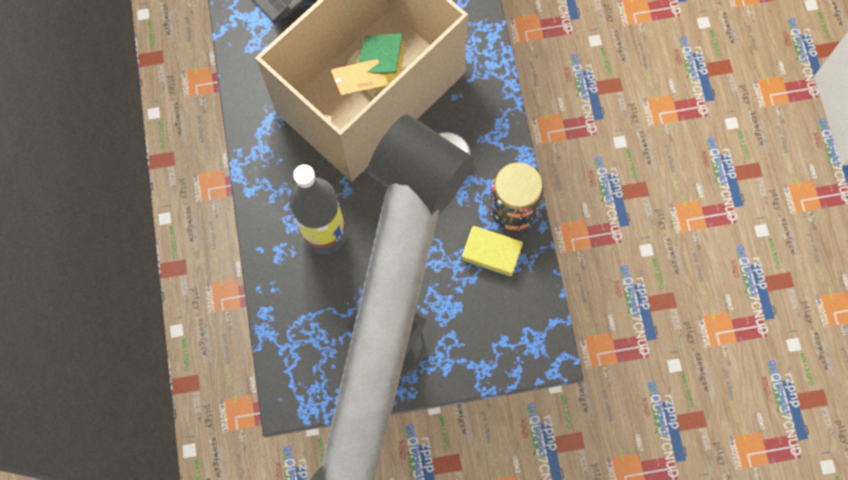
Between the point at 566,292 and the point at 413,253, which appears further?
the point at 566,292

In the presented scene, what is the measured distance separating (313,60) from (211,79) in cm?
115.8

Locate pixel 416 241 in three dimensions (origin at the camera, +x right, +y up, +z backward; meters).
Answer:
(-0.009, -0.002, -1.230)

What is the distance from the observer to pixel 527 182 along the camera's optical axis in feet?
5.88

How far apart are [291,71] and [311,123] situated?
0.13 meters

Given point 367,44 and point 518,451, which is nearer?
point 367,44

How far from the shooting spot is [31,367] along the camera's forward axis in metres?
1.77

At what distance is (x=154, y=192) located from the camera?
114.83 inches

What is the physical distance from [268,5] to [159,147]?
1.04 metres

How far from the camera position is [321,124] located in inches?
69.71

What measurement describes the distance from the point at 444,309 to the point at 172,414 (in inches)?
44.93

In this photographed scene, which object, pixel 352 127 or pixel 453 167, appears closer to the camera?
pixel 453 167

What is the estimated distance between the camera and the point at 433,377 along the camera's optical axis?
182.7 centimetres

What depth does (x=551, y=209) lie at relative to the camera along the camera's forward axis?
2881 mm

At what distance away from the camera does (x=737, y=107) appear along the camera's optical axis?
9.707 feet

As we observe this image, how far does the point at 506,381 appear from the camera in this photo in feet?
5.98

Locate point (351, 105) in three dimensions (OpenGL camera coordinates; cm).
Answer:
(-13.4, 24.9, -197.6)
